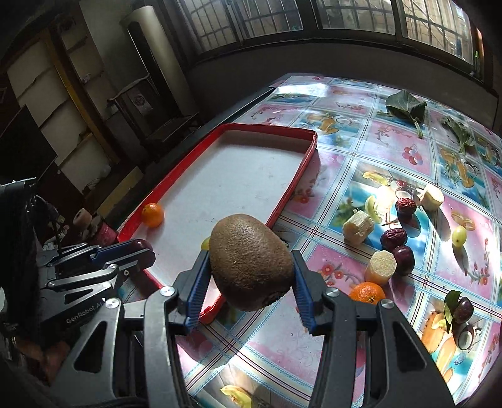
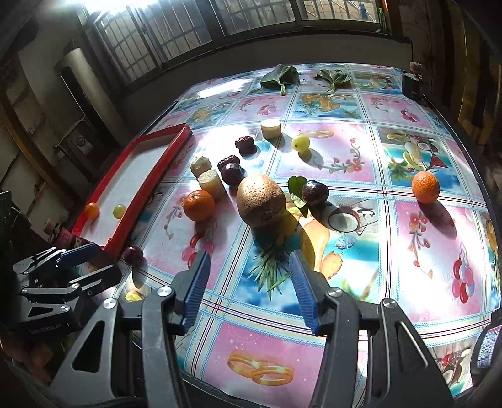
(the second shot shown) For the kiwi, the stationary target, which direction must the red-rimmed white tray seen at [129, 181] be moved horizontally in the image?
Right.

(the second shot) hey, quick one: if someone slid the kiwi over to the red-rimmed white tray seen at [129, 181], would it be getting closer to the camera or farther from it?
Farther.

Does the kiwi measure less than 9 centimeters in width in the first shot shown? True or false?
True.

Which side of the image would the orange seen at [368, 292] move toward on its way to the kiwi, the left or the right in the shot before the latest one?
Left.

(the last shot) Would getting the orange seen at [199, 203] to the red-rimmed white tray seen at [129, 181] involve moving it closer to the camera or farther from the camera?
Farther.

